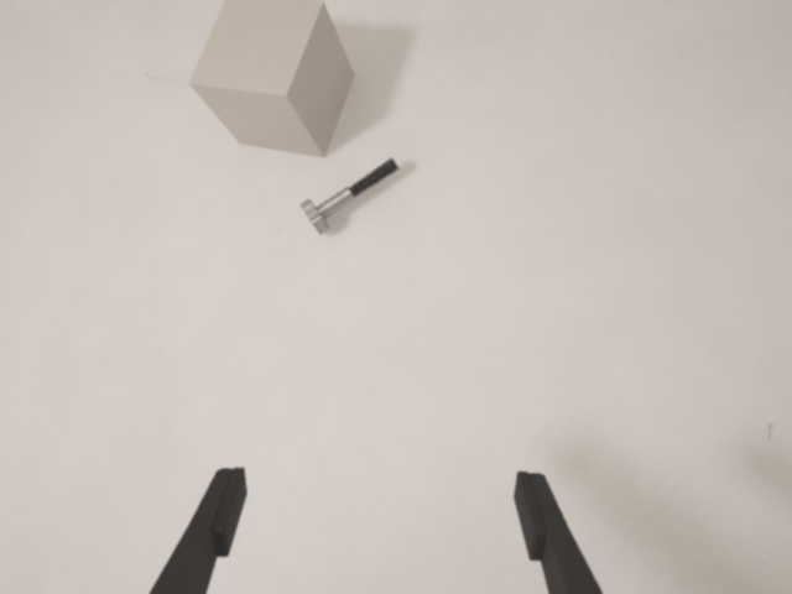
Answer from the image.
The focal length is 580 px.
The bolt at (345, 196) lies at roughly 22.4 centimetres from the camera.
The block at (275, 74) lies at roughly 20.8 centimetres from the camera.
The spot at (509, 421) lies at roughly 19.4 centimetres from the camera.
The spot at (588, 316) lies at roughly 19.9 centimetres from the camera.
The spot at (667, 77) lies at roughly 22.0 centimetres from the camera.
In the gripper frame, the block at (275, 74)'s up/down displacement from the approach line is 6.6 centimetres up.
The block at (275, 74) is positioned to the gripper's left.
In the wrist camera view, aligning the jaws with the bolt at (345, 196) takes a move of 1.5 centimetres left and 2.3 centimetres up.
